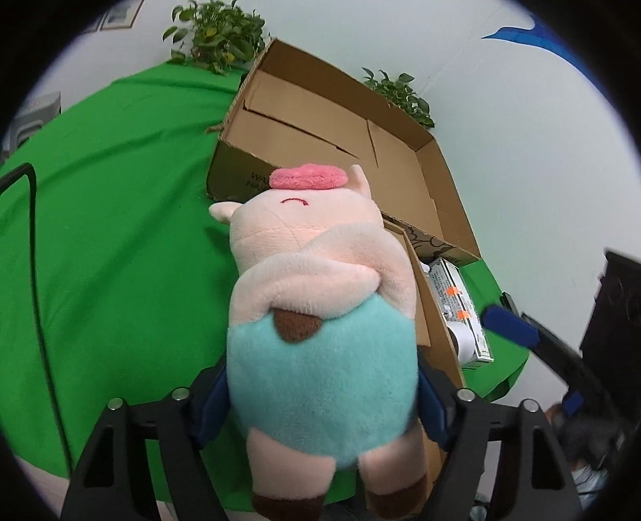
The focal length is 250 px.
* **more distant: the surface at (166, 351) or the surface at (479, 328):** surface at (479, 328)
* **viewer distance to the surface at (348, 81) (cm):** 36.9
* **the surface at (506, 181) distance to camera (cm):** 66.3
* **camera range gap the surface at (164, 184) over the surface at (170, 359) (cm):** 6.9
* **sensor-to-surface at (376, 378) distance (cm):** 7.5
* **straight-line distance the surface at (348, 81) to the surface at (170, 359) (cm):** 51.8
